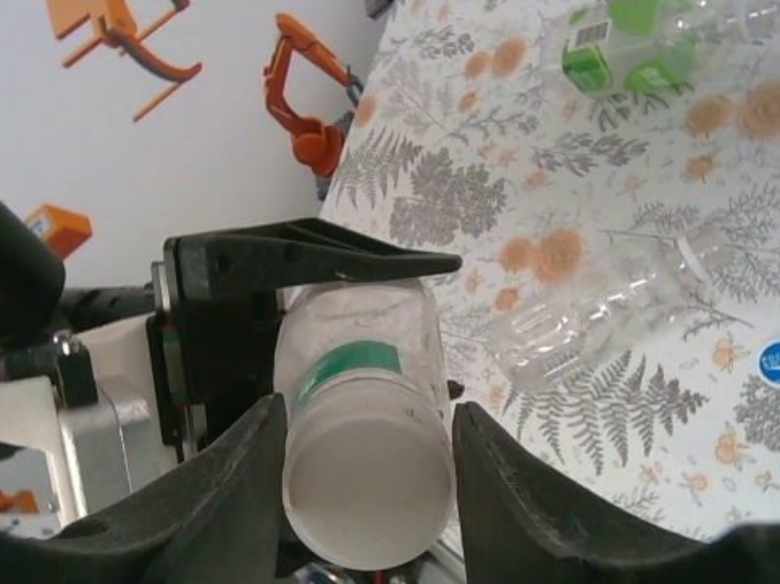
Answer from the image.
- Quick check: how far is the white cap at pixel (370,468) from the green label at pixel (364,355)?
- 4.5 cm
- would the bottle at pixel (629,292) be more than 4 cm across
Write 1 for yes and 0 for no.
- 1
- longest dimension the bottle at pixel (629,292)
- 18.7 cm
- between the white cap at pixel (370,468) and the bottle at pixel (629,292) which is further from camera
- the bottle
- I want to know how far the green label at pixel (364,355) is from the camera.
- 17.6 cm
